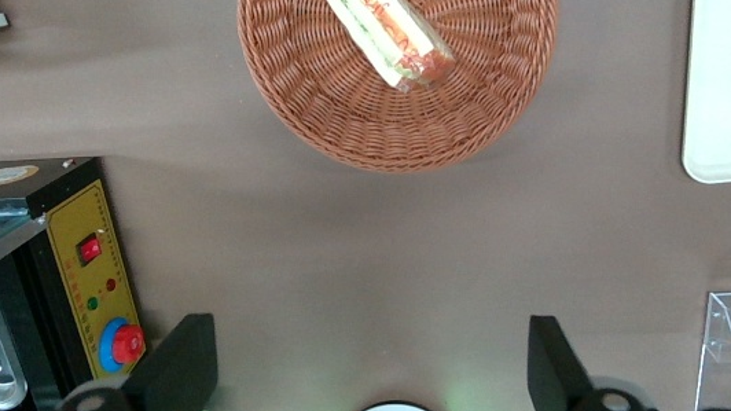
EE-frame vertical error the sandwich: 4.5 in up
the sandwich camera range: 17.5 in
